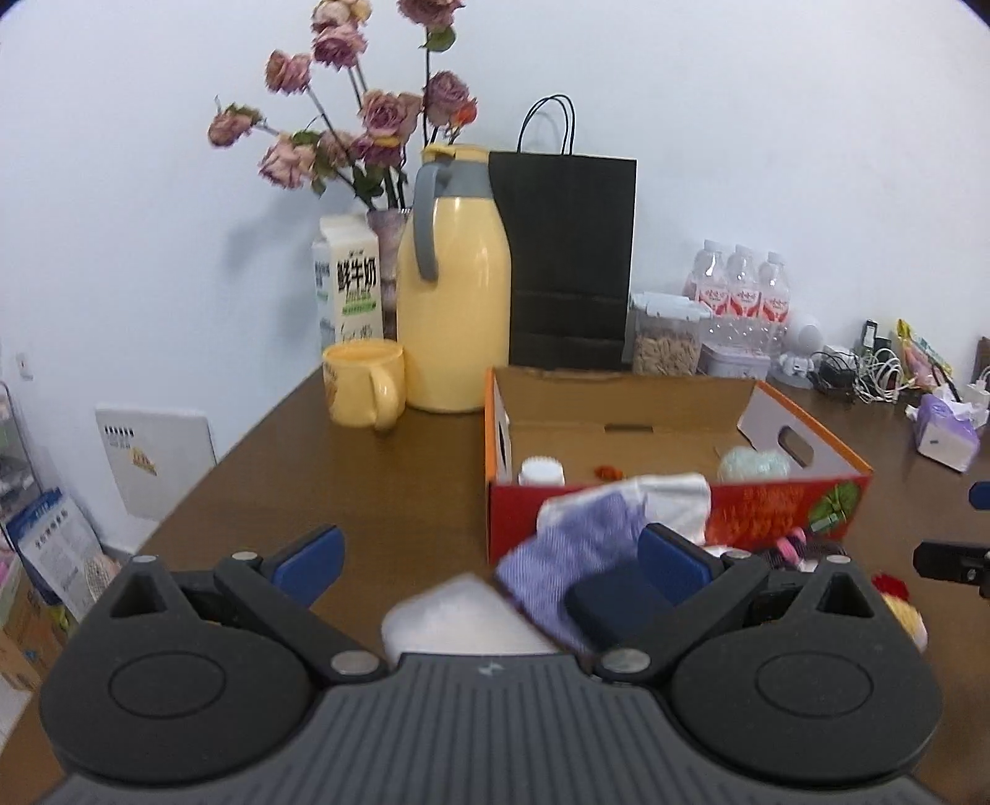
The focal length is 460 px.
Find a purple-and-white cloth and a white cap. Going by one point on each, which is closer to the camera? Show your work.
Purple-and-white cloth: at (588, 539), depth: about 27.3 cm
White cap: at (541, 469), depth: about 40.0 cm
Comparison: 27.3 < 40.0
Closer to the camera: purple-and-white cloth
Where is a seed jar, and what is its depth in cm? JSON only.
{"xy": [668, 338], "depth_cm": 62.2}
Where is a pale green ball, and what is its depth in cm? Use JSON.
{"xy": [752, 462], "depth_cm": 34.3}
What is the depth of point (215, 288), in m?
0.757
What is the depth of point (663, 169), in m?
0.640
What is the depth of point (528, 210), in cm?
59.4
